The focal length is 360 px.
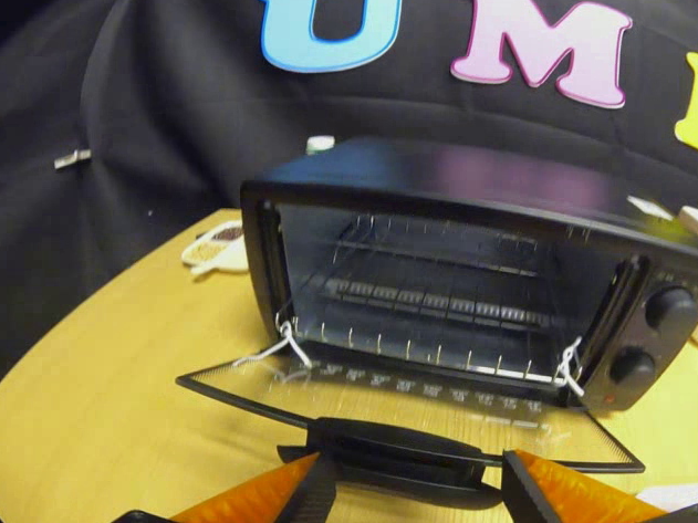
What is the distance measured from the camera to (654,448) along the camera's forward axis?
0.185 metres

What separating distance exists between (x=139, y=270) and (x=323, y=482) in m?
0.580

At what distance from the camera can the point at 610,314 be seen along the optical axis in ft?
0.621

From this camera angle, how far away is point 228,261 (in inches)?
20.61

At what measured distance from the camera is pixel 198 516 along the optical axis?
78 millimetres

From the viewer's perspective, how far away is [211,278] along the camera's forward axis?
0.507 meters

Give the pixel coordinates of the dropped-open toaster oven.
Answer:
(479, 272)

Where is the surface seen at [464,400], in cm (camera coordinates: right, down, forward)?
(9.6, 13.6, 27.7)

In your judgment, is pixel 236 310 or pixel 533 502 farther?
pixel 236 310

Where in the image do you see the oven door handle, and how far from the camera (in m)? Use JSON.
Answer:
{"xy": [397, 446], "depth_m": 0.131}

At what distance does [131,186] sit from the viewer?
71.1 centimetres

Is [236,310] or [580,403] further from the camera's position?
[236,310]

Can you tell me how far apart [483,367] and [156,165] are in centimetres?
80.9

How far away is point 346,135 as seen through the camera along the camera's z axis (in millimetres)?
687

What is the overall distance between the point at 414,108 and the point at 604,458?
2.250 ft

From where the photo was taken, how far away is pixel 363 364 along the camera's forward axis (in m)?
0.302

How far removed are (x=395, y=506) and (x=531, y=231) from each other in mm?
223

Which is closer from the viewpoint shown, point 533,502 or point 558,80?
point 533,502

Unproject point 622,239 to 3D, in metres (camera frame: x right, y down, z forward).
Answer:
(0.147, -0.020, 0.158)
